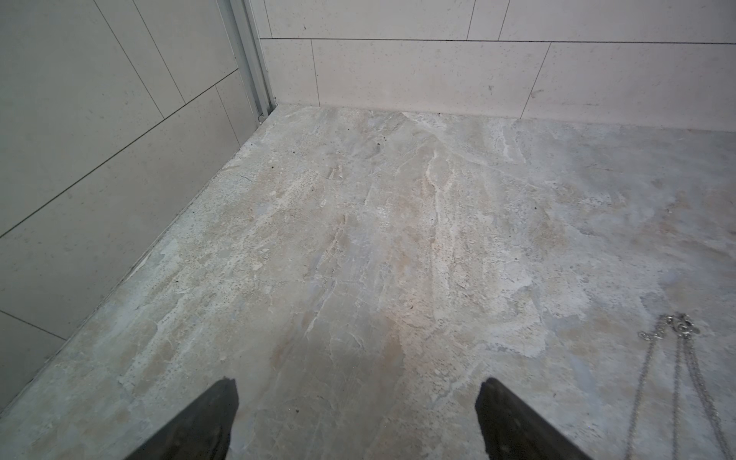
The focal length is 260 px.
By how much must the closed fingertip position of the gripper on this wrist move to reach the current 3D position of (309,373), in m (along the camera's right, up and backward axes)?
(-0.029, -0.026, -0.064)

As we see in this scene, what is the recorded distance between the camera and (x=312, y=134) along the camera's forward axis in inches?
13.39

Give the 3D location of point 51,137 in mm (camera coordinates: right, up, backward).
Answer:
(-230, 74, -193)

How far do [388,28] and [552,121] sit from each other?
9.55 inches

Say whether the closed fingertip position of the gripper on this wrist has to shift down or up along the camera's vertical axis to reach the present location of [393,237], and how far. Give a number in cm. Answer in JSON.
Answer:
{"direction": "up", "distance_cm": 5.3}

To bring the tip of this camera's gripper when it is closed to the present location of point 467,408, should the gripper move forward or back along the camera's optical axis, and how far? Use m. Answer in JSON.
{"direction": "forward", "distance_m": 0.048}

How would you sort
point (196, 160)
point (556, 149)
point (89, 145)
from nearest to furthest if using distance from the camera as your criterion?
point (89, 145), point (556, 149), point (196, 160)

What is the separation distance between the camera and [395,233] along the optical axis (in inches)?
8.80

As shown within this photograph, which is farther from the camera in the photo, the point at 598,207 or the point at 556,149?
the point at 556,149

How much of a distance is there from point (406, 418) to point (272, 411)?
7.6 cm

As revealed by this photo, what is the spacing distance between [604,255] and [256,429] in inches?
10.63

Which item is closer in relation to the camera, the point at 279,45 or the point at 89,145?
the point at 89,145

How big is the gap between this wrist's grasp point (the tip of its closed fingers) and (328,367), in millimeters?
72

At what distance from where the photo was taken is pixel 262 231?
234 mm

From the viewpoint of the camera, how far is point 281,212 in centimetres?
24.7

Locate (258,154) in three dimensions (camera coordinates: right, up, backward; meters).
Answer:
(-0.121, 0.100, -0.316)

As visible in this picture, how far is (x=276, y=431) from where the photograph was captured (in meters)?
0.14

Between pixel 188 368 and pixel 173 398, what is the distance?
0.62 inches

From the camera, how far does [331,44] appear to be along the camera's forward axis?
0.37m

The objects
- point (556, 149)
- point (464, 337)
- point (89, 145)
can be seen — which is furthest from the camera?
point (556, 149)

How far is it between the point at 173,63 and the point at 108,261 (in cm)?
19.8

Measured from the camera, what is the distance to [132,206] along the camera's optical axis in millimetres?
254

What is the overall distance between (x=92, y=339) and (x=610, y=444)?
1.052 ft

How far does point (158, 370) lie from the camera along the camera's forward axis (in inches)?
6.46

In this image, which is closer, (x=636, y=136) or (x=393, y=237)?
(x=393, y=237)

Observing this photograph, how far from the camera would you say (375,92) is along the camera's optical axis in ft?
1.30

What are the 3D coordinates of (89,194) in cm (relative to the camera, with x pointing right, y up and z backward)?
(-22.9, 3.8, -22.0)
